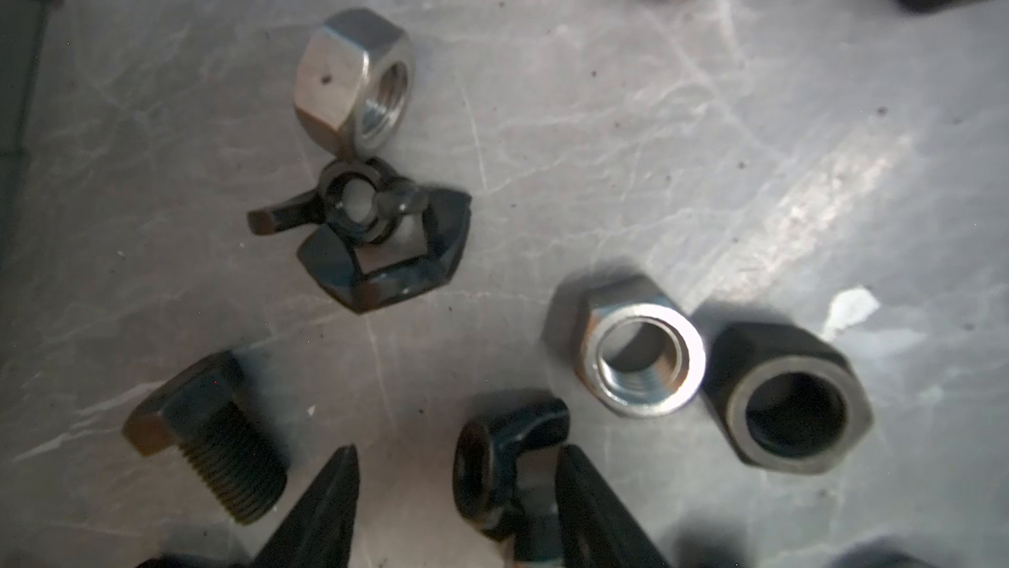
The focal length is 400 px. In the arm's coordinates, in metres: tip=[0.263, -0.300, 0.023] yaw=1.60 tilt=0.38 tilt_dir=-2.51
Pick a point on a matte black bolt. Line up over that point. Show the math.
Matte black bolt: at (187, 416)
Going straight down, the gripper lands at: (456, 468)
Offset right in the picture: about -0.062 m
Offset up in the picture: about 0.014 m
Picture right, in the arm's axes = (cos(yaw), sin(yaw)) = (cos(1.60), sin(1.60)) = (-0.029, 1.000)
Picture up, in the arm's axes = (-sin(yaw), cos(yaw)) = (-1.000, -0.029)
Move = offset right * picture right + offset up * picture up = -0.062 * (-0.029, 1.000) + 0.014 * (-1.000, -0.029) = (-0.012, -0.062) m
Goal = tip + move = (0.263, -0.300) + (-0.012, -0.062) = (0.251, -0.362) m
Distance to move = sqrt((-0.012)^2 + (-0.062)^2) = 0.063 m
Already lined up (within 0.02 m)? 0.063 >= 0.02, so no
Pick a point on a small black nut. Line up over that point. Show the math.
Small black nut: at (788, 401)
Going straight down, the gripper lands at: (456, 468)
Offset right in the picture: about 0.069 m
Offset up in the picture: about 0.023 m
Picture right, in the arm's axes = (cos(yaw), sin(yaw)) = (cos(1.60), sin(1.60)) = (-0.029, 1.000)
Picture up, in the arm's axes = (-sin(yaw), cos(yaw)) = (-1.000, -0.029)
Move = offset right * picture right + offset up * picture up = 0.069 * (-0.029, 1.000) + 0.023 * (-1.000, -0.029) = (-0.025, 0.068) m
Goal = tip + move = (0.263, -0.300) + (-0.025, 0.068) = (0.238, -0.232) m
Distance to move = sqrt((-0.025)^2 + 0.068^2) = 0.072 m
Already lined up (within 0.02 m)? 0.072 >= 0.02, so no
